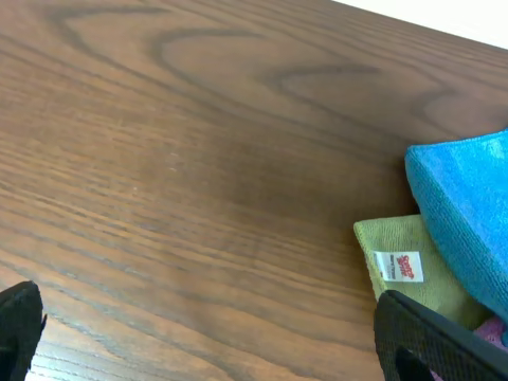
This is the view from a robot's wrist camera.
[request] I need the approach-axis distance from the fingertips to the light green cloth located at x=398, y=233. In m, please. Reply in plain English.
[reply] Projected onto the approach axis, the distance from the fingertips to the light green cloth located at x=398, y=233 comes to 0.151 m.
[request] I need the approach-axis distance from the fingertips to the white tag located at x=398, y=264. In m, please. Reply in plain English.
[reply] Projected onto the approach axis, the distance from the fingertips to the white tag located at x=398, y=264 comes to 0.130 m.
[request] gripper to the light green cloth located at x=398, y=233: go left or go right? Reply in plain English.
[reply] The light green cloth located at x=398, y=233 lies to the gripper's right.
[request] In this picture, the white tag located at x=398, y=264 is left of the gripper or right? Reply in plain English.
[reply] Horizontally, the white tag located at x=398, y=264 is offset from the gripper to the right.
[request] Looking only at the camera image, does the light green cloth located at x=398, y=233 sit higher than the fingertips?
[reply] Yes.
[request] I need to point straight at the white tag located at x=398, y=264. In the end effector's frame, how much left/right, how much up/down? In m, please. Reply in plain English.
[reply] The sideways and vertical offset from the gripper's axis to the white tag located at x=398, y=264 is 0.137 m to the right and 0.080 m down.
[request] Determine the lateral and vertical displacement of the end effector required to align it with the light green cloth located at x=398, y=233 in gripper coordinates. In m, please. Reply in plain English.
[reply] The sideways and vertical offset from the gripper's axis to the light green cloth located at x=398, y=233 is 0.145 m to the right and 0.067 m down.
